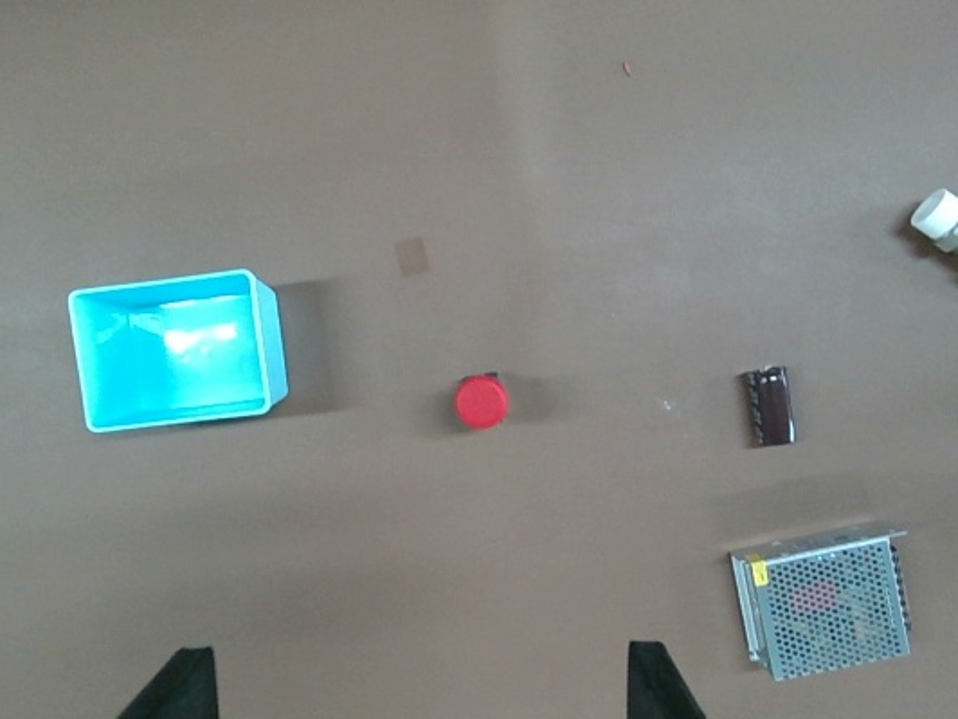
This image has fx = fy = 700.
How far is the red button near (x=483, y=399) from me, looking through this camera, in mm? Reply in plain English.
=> About 513 mm.
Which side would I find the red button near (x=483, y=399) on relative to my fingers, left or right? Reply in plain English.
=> Looks like right.
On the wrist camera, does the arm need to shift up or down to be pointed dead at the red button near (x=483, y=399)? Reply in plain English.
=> It's up.
